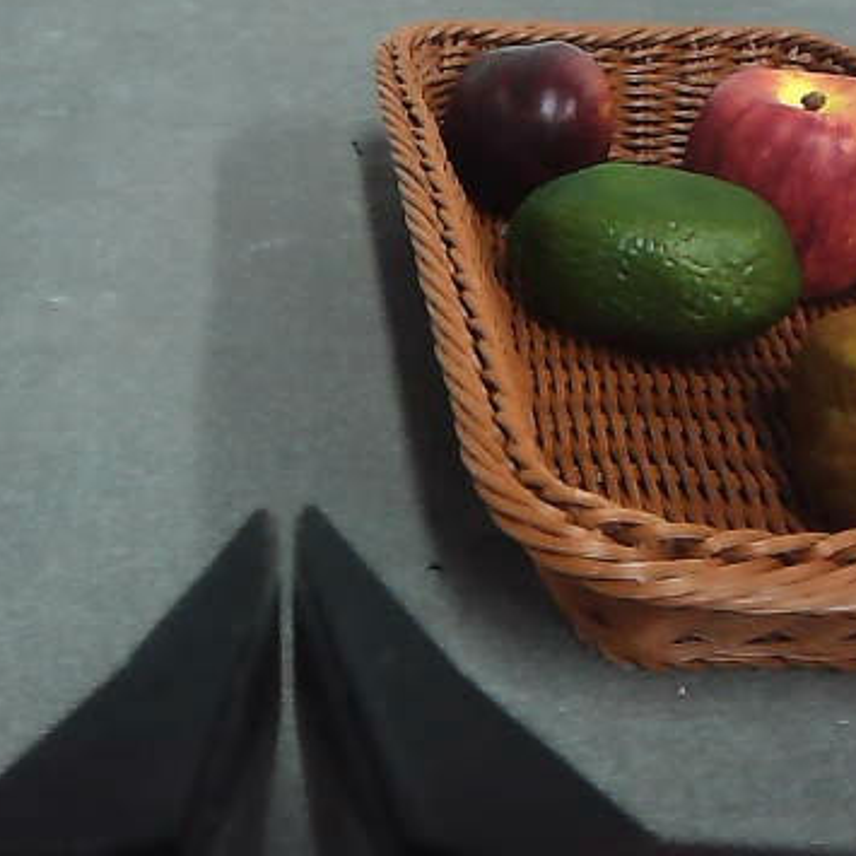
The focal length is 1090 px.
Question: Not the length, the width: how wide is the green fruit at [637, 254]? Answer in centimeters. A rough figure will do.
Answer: 5

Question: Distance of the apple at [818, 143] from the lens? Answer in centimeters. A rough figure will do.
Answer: 33

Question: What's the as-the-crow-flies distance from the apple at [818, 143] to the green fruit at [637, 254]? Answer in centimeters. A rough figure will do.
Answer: 7

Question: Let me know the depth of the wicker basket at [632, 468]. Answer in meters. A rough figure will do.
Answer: 0.29

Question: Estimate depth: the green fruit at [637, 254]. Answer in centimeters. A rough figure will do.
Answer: 31

